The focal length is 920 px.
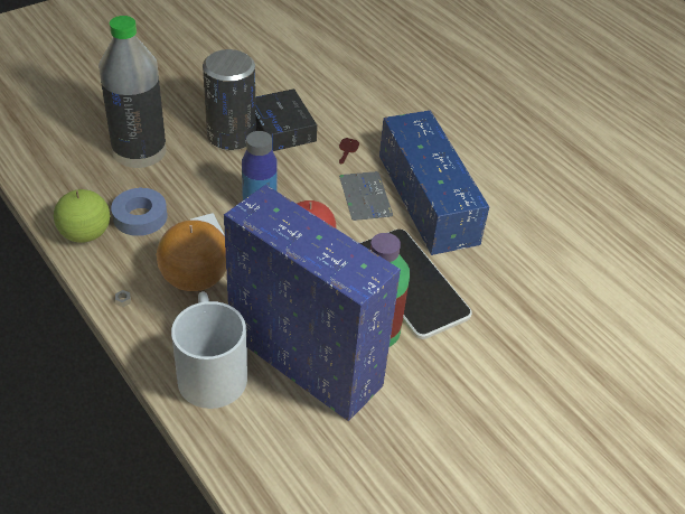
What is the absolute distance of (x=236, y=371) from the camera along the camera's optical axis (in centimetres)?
93.6

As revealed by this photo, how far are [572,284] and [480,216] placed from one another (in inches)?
5.47

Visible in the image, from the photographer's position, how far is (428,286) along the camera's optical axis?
1.08 m

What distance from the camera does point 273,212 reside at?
0.90 m

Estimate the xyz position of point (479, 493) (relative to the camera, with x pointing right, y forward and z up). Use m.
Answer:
(0.135, 0.910, -0.233)

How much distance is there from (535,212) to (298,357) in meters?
0.41

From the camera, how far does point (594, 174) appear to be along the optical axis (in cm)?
124.8

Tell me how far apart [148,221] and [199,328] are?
0.20m

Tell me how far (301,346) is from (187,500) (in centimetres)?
87.4

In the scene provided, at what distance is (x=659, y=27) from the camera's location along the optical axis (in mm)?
1514

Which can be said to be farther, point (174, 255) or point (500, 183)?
point (500, 183)

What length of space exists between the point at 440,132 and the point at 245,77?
258 millimetres

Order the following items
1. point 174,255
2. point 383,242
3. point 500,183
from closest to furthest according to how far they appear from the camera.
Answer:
point 383,242 < point 174,255 < point 500,183

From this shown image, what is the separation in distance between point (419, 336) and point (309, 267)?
232 millimetres

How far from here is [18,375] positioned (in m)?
1.86

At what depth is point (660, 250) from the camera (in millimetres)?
1155

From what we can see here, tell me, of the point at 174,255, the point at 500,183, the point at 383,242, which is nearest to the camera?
the point at 383,242

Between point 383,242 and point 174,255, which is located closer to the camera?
point 383,242

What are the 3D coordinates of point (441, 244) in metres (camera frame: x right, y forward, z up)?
(0.120, 1.117, 0.015)

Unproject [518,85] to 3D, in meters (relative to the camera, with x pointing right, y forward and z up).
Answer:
(0.266, 1.378, 0.259)

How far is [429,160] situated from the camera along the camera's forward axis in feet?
3.75

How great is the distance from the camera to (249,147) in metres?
1.08
